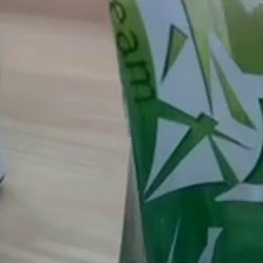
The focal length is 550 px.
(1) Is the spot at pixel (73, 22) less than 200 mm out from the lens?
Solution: no
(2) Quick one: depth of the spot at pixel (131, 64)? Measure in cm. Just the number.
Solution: 10.1
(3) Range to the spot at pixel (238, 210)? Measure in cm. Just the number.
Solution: 10.8
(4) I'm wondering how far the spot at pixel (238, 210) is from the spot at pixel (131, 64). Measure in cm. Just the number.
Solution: 3.5
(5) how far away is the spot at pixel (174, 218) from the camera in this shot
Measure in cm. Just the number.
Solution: 11.5
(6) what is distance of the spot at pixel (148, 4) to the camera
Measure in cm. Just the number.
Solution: 9.0
